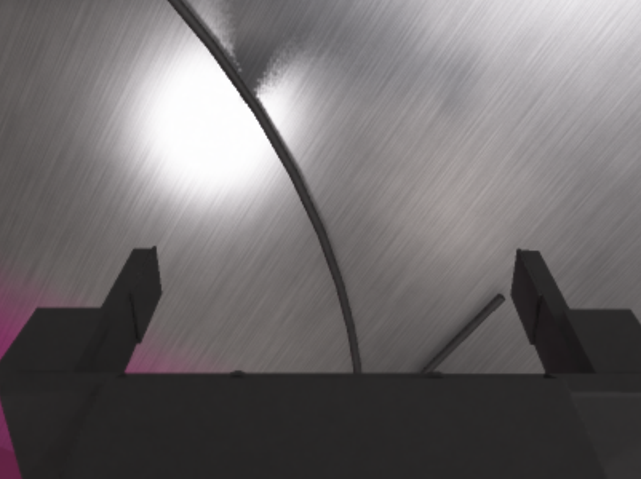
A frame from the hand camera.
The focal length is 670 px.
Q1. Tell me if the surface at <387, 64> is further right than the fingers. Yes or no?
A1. yes

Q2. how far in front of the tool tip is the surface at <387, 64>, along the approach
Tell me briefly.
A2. Estimated 0.068 metres.

